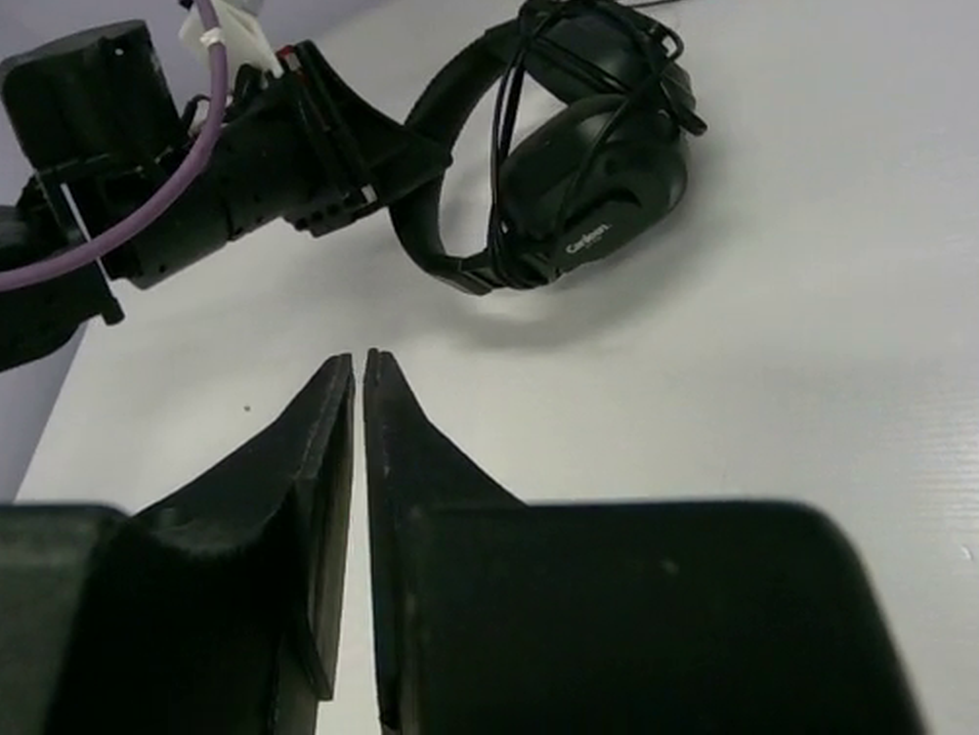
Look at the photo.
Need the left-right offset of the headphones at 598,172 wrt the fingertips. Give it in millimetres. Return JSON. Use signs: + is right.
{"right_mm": 99}
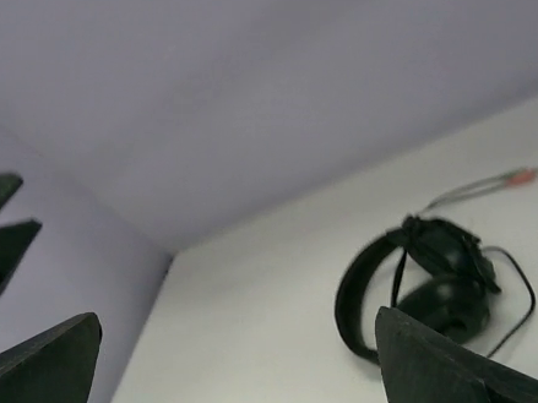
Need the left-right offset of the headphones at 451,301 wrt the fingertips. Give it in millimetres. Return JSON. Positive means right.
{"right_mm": 183}
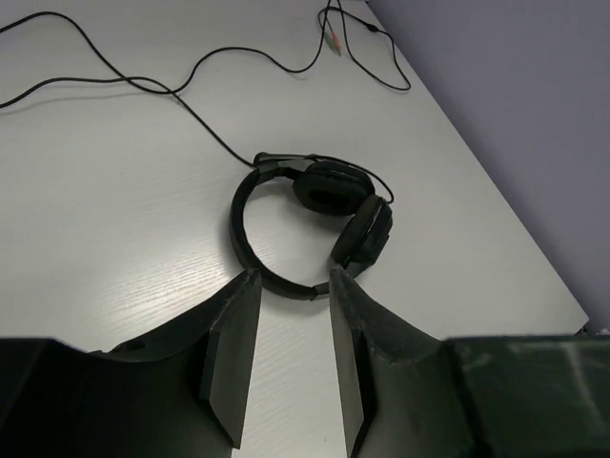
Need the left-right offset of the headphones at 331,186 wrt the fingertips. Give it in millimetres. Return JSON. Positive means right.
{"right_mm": 33}
